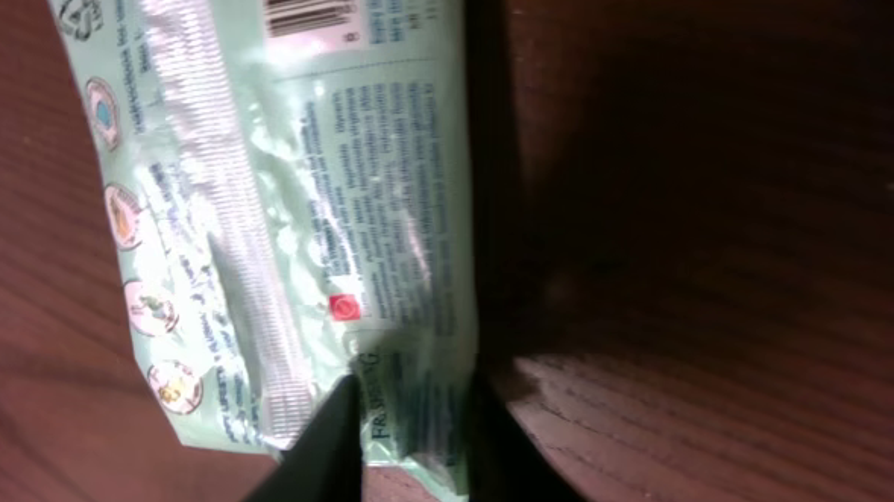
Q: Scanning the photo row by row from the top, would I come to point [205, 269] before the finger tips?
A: yes
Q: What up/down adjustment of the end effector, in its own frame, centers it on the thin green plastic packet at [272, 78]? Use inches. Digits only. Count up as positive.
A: 2.4
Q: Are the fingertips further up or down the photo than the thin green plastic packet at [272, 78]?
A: down
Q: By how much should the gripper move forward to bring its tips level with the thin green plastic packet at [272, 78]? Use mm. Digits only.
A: 7
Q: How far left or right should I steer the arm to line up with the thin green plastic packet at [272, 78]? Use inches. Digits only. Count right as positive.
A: -0.8
